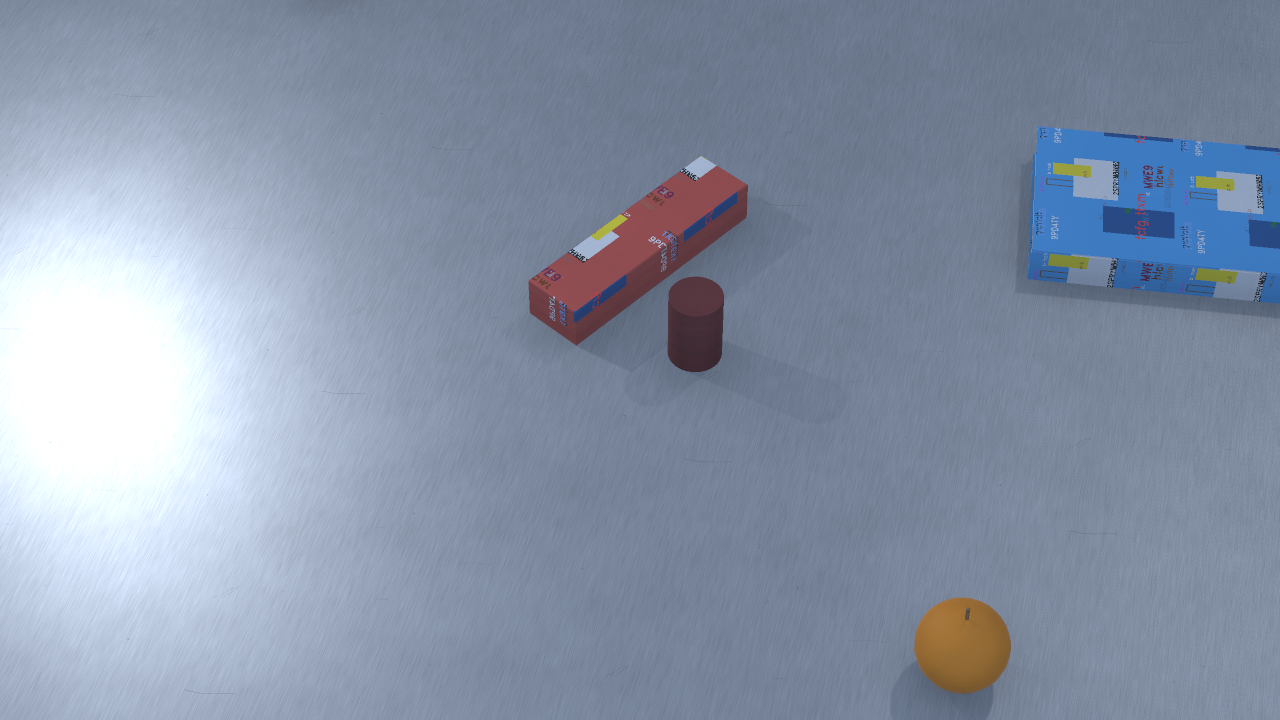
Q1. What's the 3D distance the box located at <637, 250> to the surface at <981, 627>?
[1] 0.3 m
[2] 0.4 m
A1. 2

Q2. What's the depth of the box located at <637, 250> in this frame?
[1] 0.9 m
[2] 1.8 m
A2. 2

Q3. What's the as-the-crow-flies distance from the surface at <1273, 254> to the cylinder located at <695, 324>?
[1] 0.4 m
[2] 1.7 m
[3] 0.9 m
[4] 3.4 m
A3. 1

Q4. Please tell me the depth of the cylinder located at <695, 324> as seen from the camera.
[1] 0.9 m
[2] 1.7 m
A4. 2

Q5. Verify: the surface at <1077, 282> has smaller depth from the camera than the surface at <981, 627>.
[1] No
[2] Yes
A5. 1

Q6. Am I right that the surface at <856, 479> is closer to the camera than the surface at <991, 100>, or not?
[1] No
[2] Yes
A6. 2

